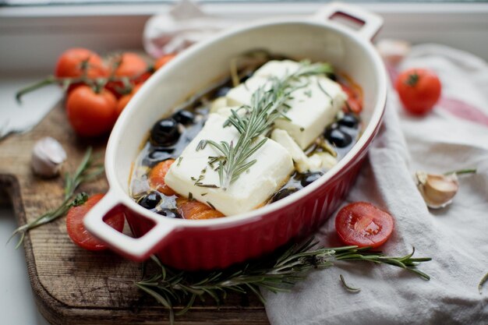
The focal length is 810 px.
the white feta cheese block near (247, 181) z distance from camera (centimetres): 52.1
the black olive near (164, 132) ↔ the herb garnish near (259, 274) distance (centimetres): 13.0
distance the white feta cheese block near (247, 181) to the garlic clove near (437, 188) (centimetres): 15.2
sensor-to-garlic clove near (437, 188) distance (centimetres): 58.3
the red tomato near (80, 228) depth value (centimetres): 55.2
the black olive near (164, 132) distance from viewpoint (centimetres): 58.2
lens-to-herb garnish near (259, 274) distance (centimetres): 52.2
